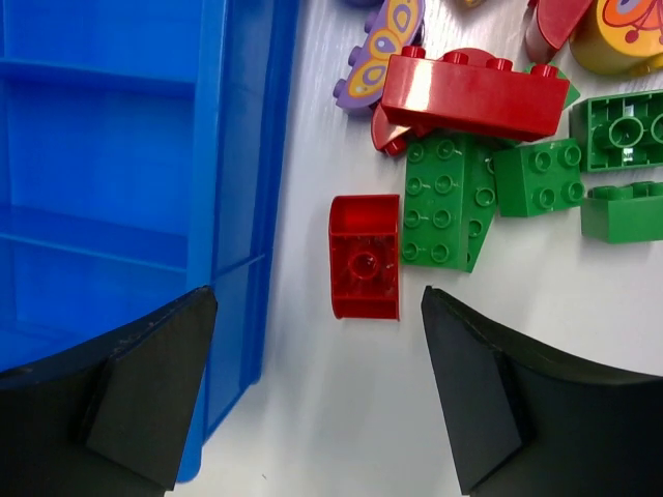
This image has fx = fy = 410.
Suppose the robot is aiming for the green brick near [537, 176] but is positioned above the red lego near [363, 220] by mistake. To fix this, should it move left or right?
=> right
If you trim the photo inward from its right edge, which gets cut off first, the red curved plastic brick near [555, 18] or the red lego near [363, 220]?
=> the red curved plastic brick
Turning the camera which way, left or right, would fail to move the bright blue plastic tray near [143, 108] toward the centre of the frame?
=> right
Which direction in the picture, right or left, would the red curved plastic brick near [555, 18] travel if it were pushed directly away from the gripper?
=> right
